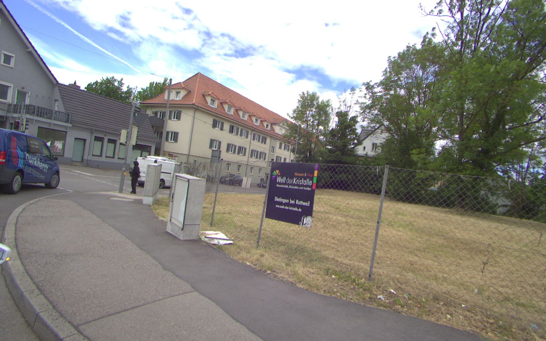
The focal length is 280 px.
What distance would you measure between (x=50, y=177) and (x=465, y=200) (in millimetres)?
21475

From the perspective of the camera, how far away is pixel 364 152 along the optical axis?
4457 centimetres

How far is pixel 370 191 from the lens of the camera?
112 feet

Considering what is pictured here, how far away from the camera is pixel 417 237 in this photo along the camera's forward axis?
7.55 m

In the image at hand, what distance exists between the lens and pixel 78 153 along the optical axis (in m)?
25.9

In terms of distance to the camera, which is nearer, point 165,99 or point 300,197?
point 300,197

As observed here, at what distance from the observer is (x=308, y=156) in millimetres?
32616

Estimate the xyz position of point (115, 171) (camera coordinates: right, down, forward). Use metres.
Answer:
(-15.89, -0.68, 28.01)

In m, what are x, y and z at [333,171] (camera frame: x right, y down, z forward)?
(7.53, -0.77, 35.54)

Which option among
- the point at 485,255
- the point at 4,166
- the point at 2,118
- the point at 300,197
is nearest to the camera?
the point at 300,197

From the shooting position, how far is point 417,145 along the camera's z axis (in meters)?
25.6

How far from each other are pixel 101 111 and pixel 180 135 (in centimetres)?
1031

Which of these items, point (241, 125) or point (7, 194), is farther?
point (241, 125)

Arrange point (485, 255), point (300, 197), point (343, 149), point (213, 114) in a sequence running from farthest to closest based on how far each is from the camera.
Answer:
point (213, 114)
point (343, 149)
point (485, 255)
point (300, 197)

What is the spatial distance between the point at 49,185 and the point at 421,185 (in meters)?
31.6

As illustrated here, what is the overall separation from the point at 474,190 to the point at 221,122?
1309 inches

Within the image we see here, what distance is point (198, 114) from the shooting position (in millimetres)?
37607

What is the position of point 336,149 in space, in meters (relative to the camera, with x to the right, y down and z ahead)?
(7.63, -3.44, 34.40)

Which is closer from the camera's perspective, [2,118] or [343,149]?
[2,118]

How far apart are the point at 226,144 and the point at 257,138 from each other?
8.94 meters

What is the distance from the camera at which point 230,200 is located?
1300cm

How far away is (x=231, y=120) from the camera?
42.6 metres

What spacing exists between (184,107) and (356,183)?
2455 centimetres
